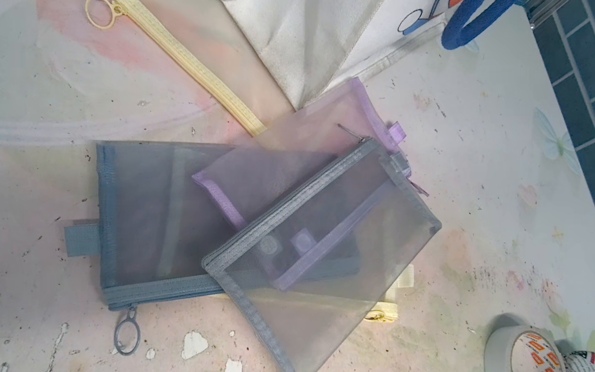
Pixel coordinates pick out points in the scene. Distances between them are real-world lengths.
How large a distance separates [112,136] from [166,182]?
55mm

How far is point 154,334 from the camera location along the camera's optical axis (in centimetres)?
22.9

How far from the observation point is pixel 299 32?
34.4cm

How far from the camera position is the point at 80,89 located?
0.278m

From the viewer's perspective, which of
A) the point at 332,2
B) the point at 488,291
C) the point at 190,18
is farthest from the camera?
the point at 488,291

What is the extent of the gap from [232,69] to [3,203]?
22.5 cm

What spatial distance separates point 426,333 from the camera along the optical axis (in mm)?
337

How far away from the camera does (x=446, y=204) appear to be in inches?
16.58

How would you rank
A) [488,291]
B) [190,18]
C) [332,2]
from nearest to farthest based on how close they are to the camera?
[332,2]
[190,18]
[488,291]

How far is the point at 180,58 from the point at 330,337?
0.903ft

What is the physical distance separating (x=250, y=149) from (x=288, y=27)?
0.118 m

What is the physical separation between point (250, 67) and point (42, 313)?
0.907ft

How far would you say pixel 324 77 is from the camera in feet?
1.115

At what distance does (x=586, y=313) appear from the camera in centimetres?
46.8

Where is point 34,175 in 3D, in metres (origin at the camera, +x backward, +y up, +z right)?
(-0.237, 0.007, -0.196)

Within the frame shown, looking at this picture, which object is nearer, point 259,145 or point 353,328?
point 353,328

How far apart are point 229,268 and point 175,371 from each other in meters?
0.082

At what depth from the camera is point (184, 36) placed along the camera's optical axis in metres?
0.342

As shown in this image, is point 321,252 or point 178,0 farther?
point 178,0

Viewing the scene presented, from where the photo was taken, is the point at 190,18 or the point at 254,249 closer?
the point at 254,249

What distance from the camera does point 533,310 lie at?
0.422 metres

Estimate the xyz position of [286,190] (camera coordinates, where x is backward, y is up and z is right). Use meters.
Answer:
(-0.322, -0.007, -0.012)

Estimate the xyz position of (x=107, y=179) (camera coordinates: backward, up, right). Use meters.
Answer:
(-0.252, 0.004, -0.148)
